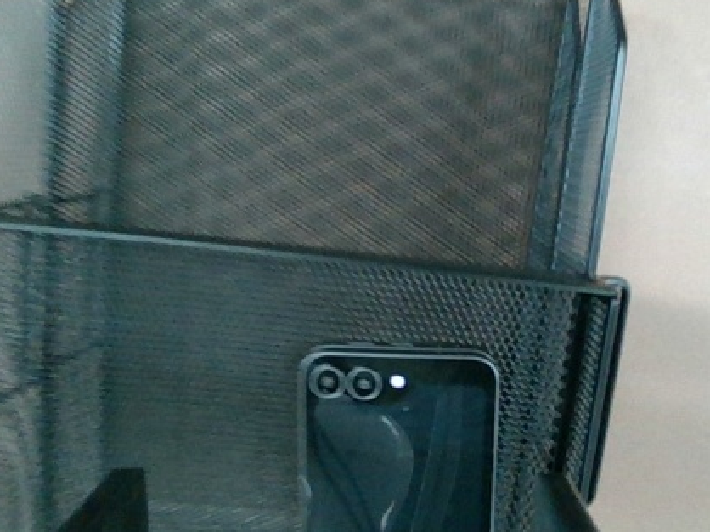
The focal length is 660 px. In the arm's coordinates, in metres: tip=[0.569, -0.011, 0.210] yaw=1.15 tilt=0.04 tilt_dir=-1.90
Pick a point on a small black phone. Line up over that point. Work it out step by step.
Small black phone: at (401, 454)
Where the gripper would land: (365, 391)
Error right in the picture ~ 0.013 m
Error up in the picture ~ -0.024 m
Picture right, in the arm's axes = (cos(yaw), sin(yaw)) = (cos(1.15), sin(1.15)) = (0.408, 0.913)
Picture up, in the arm's axes = (-sin(yaw), cos(yaw)) = (-0.913, 0.408)
Move = error right * picture right + error up * picture up = 0.013 * (0.408, 0.913) + (-0.024) * (-0.913, 0.408) = (0.027, 0.002) m
New position = tip + move = (0.569, -0.011) + (0.027, 0.002) = (0.596, -0.009) m
Distance to move = sqrt(0.027**2 + 0.002**2) = 0.027 m
Lined up before moving (within 0.02 m)? 0.027 >= 0.02, so no
